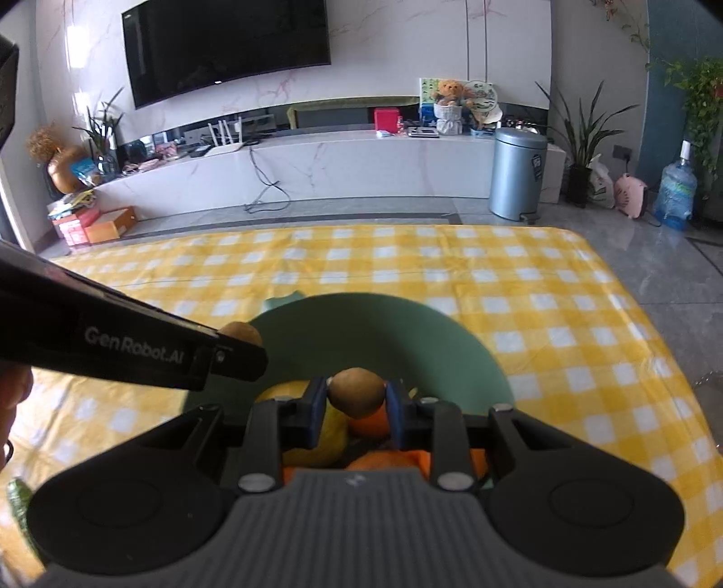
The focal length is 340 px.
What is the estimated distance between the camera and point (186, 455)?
0.201 feet

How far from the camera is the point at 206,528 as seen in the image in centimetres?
4.2

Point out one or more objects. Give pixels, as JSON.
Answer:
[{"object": "green vegetable", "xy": [18, 497]}]

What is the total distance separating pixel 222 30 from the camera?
121.1 centimetres

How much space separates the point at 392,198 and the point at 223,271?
1.342 m

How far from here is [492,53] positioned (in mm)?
1321

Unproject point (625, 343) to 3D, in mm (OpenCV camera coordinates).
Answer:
(299, 44, 291)

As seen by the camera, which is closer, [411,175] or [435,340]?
[435,340]

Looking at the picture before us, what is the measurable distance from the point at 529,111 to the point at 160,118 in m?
2.200

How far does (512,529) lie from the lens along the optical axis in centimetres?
4.2

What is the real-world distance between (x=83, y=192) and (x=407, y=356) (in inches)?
96.14

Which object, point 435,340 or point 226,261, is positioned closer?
point 435,340

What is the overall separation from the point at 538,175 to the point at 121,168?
2.482m

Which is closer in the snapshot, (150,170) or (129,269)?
(129,269)

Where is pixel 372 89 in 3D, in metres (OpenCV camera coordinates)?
(0.072, -1.134, 1.527)

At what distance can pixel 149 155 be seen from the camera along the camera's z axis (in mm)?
1780

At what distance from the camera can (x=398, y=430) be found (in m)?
0.099

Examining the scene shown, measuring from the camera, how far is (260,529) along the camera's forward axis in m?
0.043
